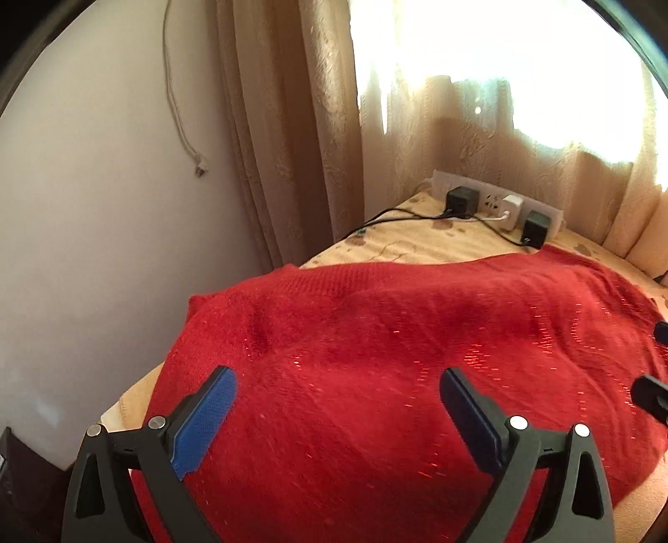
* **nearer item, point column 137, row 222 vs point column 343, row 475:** point column 343, row 475
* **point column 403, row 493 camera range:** 8 centimeters
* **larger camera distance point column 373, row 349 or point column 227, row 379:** point column 373, row 349
